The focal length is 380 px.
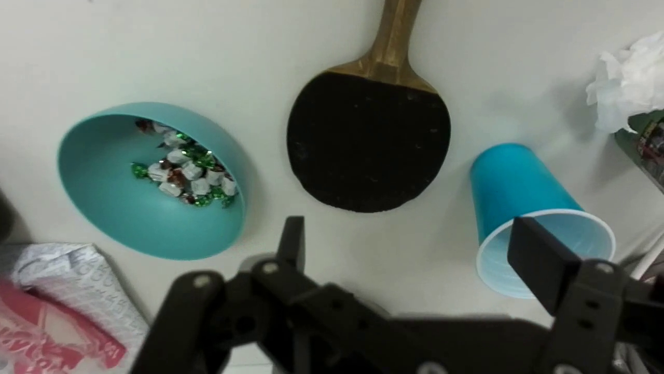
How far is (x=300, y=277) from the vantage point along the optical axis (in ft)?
0.366

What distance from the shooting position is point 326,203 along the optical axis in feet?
1.322

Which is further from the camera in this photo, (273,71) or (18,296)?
(18,296)

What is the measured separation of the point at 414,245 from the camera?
440mm

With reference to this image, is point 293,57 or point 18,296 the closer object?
point 293,57

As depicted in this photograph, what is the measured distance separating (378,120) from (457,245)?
7.38 inches

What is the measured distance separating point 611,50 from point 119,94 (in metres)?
0.420

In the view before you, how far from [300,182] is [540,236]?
27.4 cm

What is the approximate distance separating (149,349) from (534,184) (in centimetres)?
28.0

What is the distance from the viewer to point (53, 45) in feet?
1.094

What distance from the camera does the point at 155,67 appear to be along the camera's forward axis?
336 millimetres

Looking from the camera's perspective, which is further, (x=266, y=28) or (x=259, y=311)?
(x=266, y=28)

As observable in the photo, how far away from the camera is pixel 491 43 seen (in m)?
0.299

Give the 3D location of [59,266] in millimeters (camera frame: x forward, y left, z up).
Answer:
(467, 337, -96)

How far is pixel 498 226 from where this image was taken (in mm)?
264

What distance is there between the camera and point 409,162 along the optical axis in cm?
36.1

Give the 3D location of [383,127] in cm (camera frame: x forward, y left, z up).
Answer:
(34.1, -4.3, 5.5)

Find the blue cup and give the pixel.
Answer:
(510, 182)
